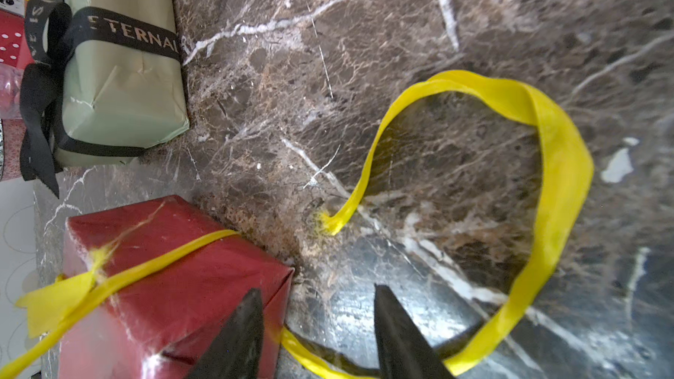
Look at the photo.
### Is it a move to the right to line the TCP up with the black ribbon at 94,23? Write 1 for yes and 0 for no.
0

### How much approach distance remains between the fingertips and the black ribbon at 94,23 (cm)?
13.1 centimetres.

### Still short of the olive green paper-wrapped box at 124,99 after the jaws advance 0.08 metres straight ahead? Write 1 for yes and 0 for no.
1

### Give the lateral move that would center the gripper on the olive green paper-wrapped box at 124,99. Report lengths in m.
For the olive green paper-wrapped box at 124,99: 0.139 metres left.

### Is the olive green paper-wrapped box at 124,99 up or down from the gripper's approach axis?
To aim directly at the olive green paper-wrapped box at 124,99, the end effector must shift, in its own frame, up.

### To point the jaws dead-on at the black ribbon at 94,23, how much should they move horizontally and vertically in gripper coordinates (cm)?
The in-plane displacement from the gripper axis to the black ribbon at 94,23 amounts to 15.8 centimetres left and 8.8 centimetres up.

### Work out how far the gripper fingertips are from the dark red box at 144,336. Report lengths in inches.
Estimated at 2.8 inches.

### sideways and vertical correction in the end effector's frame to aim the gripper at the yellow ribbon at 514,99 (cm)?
The alignment correction needed for the yellow ribbon at 514,99 in gripper coordinates is 7.6 centimetres right and 6.3 centimetres up.

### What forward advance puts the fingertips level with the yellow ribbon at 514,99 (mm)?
35 millimetres more.

